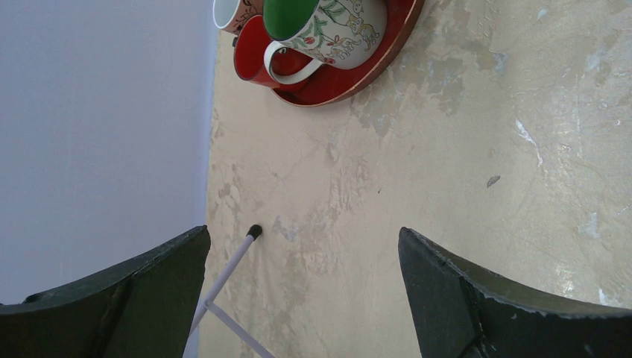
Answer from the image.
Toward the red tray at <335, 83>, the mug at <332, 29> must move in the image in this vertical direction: down.
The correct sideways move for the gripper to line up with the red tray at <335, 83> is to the right.
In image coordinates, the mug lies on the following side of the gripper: right.
